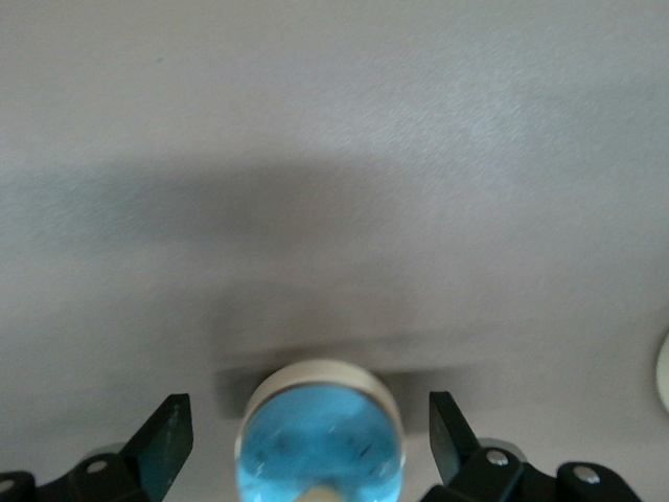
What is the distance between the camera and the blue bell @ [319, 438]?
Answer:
About 0.125 m from the camera.
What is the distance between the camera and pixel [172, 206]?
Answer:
About 0.146 m from the camera.
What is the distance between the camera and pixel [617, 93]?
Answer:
About 0.141 m from the camera.
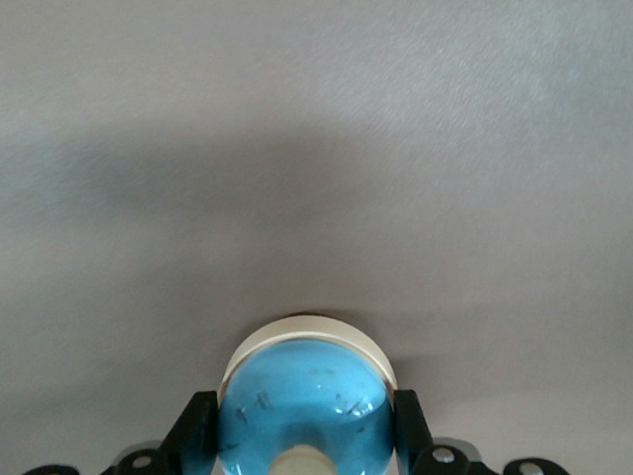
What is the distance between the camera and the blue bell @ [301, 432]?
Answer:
About 0.125 m from the camera.
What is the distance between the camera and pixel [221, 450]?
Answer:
About 0.137 m from the camera.
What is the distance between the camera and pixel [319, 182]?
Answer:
About 0.160 m from the camera.
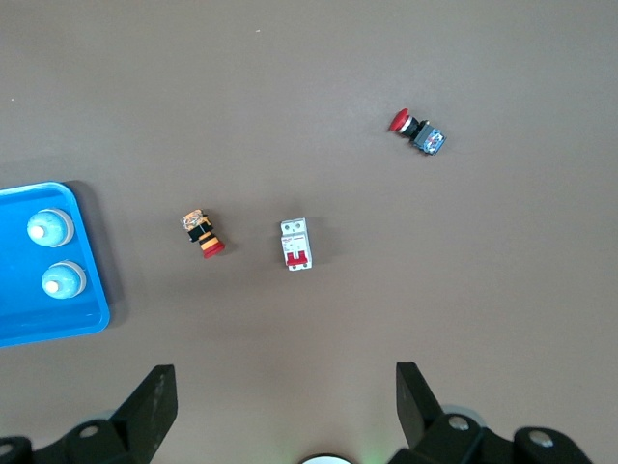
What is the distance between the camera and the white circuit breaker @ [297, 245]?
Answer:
About 0.558 m from the camera.
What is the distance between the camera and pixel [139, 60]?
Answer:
About 0.570 m from the camera.
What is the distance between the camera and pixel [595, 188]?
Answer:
About 0.588 m from the camera.
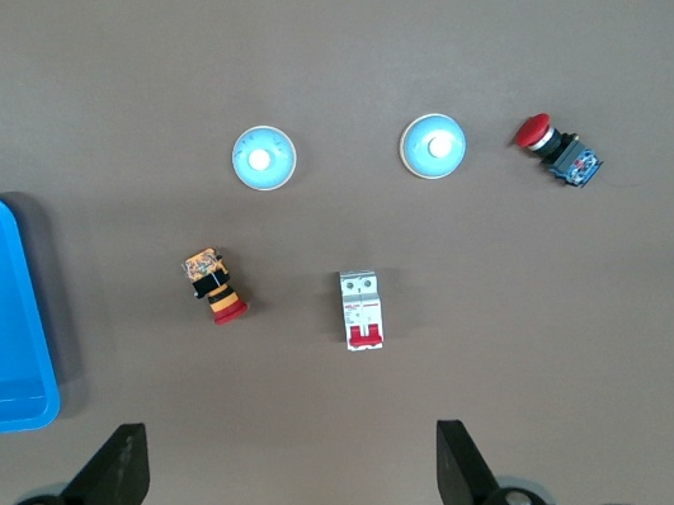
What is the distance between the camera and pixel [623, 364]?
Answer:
About 0.559 m from the camera.
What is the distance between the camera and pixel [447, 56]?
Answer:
About 0.484 m from the camera.
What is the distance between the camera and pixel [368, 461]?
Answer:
About 0.580 m from the camera.
